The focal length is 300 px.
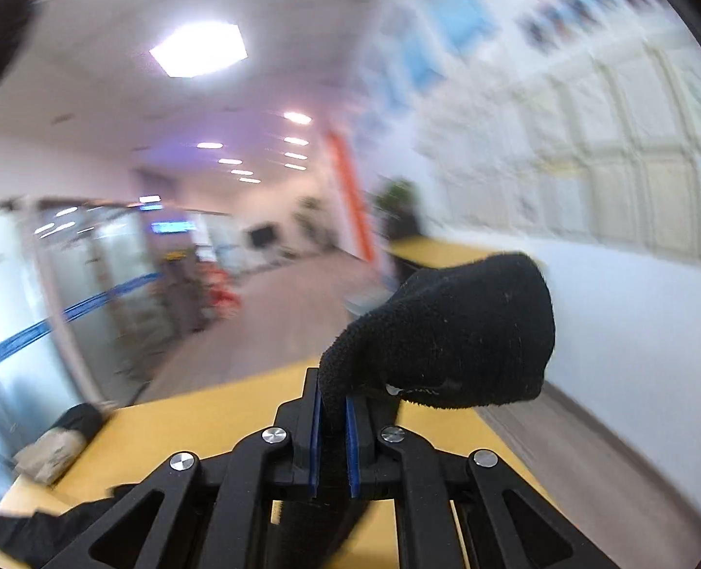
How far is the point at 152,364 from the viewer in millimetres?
3006

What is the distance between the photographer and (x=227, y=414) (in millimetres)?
740

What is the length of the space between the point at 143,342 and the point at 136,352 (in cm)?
20.8

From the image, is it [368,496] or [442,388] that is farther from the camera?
[442,388]

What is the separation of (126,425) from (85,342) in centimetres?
217.0

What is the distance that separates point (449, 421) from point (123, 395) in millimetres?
3173

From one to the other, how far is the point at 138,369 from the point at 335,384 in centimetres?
364.8

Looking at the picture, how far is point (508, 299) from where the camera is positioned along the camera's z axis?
0.097m

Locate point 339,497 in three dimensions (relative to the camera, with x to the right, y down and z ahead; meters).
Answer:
(-0.003, 0.083, 0.096)

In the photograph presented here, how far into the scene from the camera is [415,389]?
0.100m

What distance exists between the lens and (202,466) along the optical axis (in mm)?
66

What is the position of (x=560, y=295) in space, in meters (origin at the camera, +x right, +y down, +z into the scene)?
(1.035, 0.036, 1.217)

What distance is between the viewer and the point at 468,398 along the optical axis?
10.0 centimetres

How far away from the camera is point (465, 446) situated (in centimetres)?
45.0

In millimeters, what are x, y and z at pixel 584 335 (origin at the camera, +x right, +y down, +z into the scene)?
(1099, 215, 1073)

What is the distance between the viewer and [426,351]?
98 millimetres

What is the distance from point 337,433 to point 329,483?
2.2 cm

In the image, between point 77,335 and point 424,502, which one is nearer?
point 424,502

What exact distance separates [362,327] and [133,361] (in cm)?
364.2

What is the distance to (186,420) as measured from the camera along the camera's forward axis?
28.89 inches

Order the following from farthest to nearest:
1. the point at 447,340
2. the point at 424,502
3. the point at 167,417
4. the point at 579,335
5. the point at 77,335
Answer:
the point at 77,335
the point at 579,335
the point at 167,417
the point at 447,340
the point at 424,502

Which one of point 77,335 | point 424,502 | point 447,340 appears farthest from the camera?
point 77,335

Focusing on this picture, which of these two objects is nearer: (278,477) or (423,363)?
(278,477)
